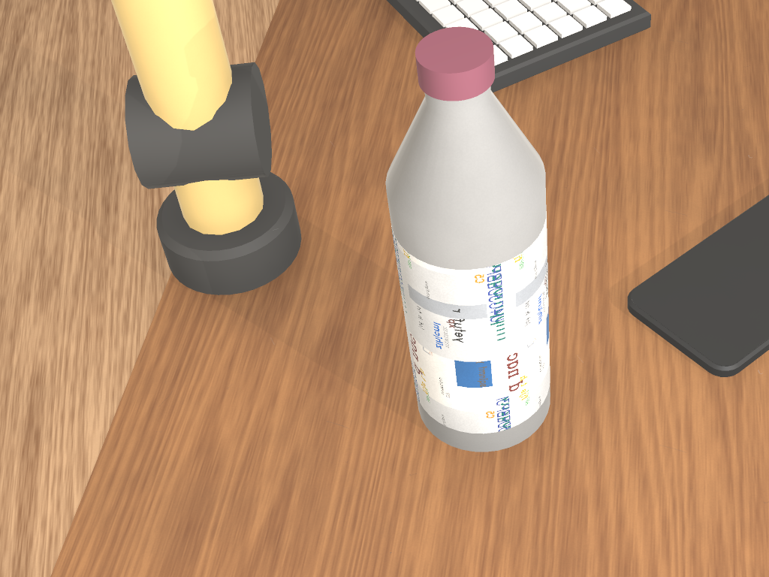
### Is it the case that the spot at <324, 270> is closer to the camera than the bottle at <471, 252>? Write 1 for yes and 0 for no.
0

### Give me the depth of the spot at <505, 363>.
55.3 cm.

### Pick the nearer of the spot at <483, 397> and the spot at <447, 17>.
The spot at <483, 397>.

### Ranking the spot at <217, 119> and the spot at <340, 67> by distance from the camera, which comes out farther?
The spot at <340, 67>.

